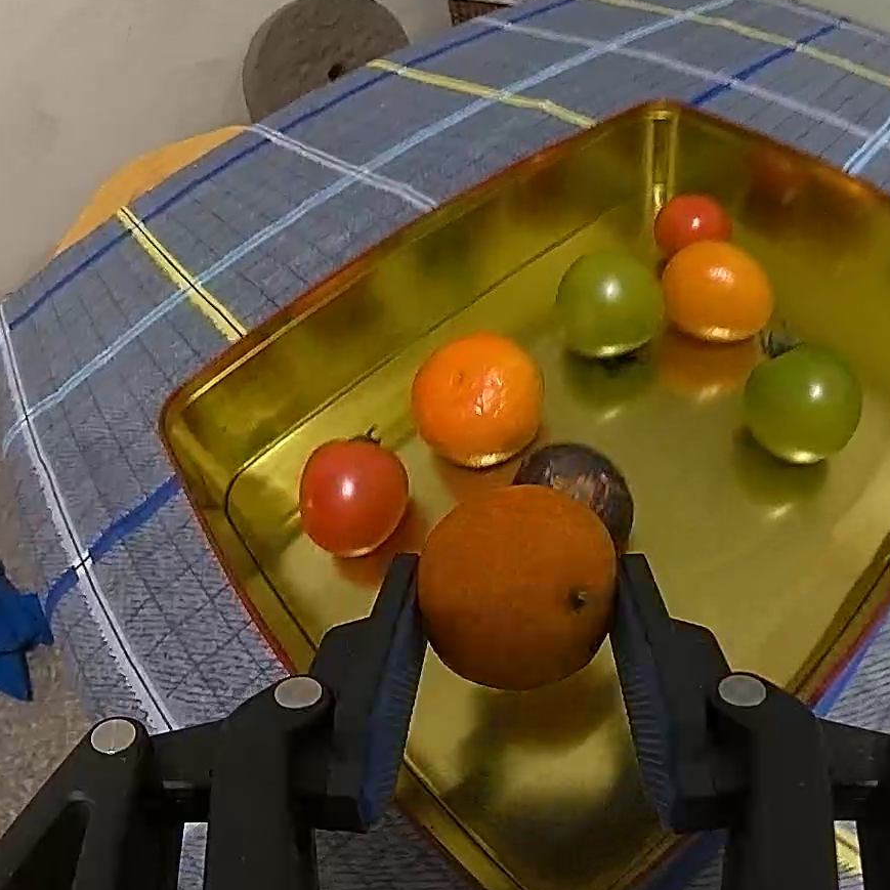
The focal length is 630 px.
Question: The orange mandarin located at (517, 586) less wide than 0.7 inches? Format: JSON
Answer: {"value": false}

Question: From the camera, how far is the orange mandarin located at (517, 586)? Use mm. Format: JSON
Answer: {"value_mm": 105}

